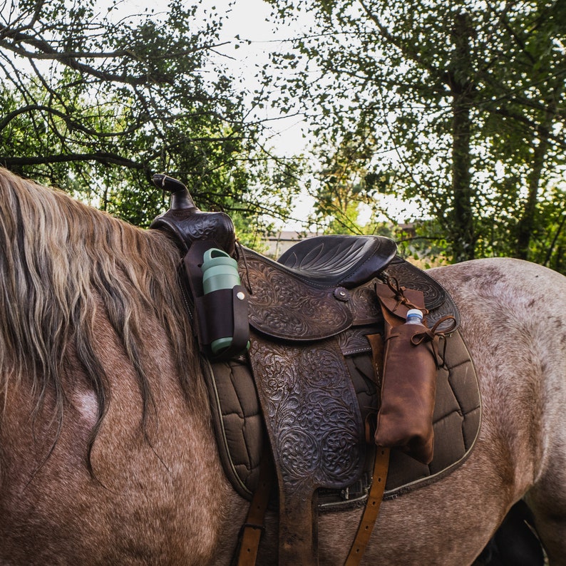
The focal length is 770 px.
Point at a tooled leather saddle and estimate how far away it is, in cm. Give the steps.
Location: (299, 358)
Edges: (177, 181), (314, 563)
Apparent size = sqrt((314 - 177)^2 + (563 - 181)^2) = 406 px
Real size ≈ 82.4 cm
Distance = focal length * real size / apparent size = 770 * 82.4 / 406 = 156.3 cm
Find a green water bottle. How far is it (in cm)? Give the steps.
Location: (217, 281)
Edges: (217, 249), (220, 351)
Apparent size = sqrt((220 - 217)^2 + (351 - 249)^2) = 102 px
Real size ≈ 19.7 cm
Distance = focal length * real size / apparent size = 770 * 19.7 / 102 = 148.7 cm
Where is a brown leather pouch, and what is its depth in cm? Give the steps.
Location: (407, 377)
Edges: (401, 289), (413, 457)
Apparent size = sqrt((413 - 401)^2 + (457 - 289)^2) = 168 px
Real size ≈ 33.9 cm
Distance = focal length * real size / apparent size = 770 * 33.9 / 168 = 155.4 cm
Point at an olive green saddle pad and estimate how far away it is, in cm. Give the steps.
Location: (358, 361)
Edges: (215, 428), (478, 417)
Apparent size = sqrt((478 - 215)^2 + (428 - 417)^2) = 263 px
Real size ≈ 54.8 cm
Distance = focal length * real size / apparent size = 770 * 54.8 / 263 = 160.4 cm
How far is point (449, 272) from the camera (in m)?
1.99
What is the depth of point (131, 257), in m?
1.48
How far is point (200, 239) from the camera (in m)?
1.56
